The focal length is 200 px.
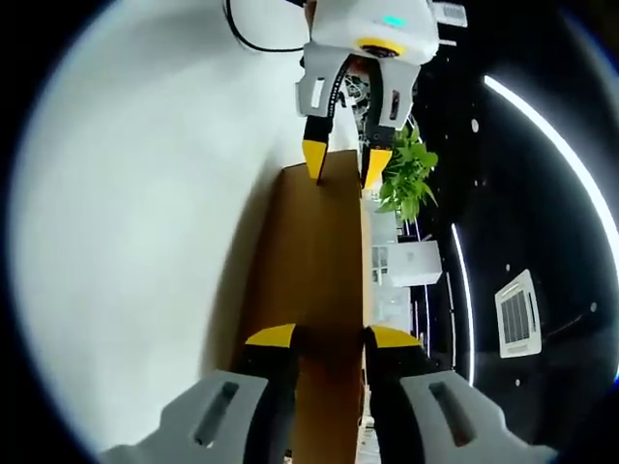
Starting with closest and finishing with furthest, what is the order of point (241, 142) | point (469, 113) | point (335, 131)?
point (241, 142) → point (335, 131) → point (469, 113)

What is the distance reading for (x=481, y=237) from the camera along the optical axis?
272.6cm

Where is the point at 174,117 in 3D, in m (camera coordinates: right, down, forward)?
(-0.103, -0.081, 0.092)

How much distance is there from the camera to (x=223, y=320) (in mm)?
131

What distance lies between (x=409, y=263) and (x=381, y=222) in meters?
3.552

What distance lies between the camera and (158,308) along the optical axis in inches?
3.17

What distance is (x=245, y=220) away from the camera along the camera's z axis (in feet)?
0.561

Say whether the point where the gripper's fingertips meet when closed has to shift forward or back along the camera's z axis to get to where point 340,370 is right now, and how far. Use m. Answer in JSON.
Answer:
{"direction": "back", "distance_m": 0.032}

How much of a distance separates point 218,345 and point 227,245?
0.258 ft

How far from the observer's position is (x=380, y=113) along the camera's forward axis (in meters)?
0.151

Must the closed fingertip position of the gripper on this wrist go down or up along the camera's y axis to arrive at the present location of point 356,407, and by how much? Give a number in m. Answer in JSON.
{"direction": "down", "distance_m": 0.036}

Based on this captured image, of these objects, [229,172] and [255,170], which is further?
[255,170]

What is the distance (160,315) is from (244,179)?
0.135m

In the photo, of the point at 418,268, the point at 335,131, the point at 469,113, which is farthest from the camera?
the point at 418,268

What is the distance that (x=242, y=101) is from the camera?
16.5 cm

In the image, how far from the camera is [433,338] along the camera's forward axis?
4385mm

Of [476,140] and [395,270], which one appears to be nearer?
[476,140]

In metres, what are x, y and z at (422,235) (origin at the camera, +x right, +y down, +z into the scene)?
(2.545, -0.023, 4.913)

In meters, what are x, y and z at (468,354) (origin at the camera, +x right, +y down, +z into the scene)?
(2.948, 2.425, 2.864)

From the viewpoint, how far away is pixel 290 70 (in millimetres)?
285

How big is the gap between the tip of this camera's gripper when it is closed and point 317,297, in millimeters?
22

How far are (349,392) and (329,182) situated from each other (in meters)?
0.176

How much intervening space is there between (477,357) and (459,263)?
1.998 metres

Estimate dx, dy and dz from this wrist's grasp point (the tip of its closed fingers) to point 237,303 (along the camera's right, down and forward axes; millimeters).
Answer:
(-82, -1, 21)

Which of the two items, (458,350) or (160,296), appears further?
(458,350)

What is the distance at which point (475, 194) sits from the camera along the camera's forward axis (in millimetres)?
2779

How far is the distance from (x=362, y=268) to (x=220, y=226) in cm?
10.9
